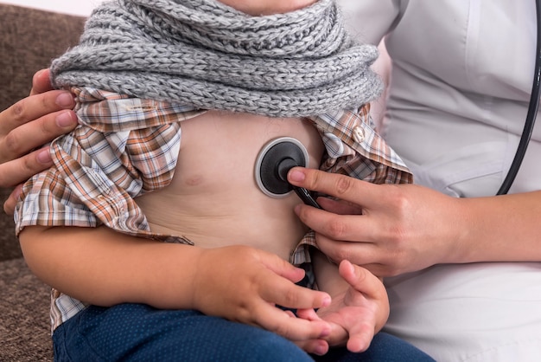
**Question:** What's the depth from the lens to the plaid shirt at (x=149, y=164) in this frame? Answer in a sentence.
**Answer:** I'd estimate 0.655 m.

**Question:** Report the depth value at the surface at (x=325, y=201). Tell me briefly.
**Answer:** 0.714 m.

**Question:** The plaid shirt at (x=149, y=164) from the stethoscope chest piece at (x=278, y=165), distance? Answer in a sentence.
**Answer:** They're about 0.100 m apart.

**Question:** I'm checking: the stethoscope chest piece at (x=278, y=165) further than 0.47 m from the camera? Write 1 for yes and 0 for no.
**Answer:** 1

